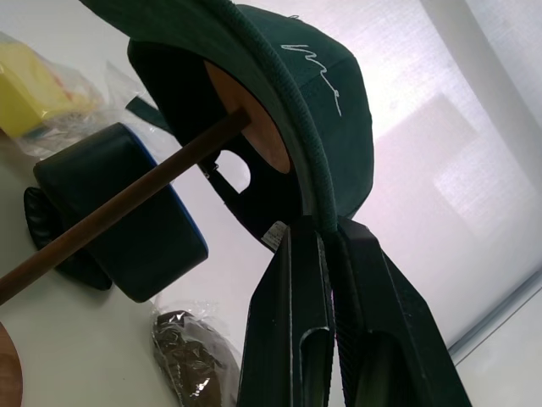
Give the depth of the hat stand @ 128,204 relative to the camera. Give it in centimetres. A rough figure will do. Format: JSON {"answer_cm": 19}
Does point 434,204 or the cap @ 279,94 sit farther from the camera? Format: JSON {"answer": "point 434,204"}
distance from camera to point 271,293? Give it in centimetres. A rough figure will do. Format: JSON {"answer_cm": 7}
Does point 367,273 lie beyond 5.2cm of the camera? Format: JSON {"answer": true}
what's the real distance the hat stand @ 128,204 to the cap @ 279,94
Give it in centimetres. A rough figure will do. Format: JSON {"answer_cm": 14}
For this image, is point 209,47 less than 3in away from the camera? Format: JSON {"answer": false}
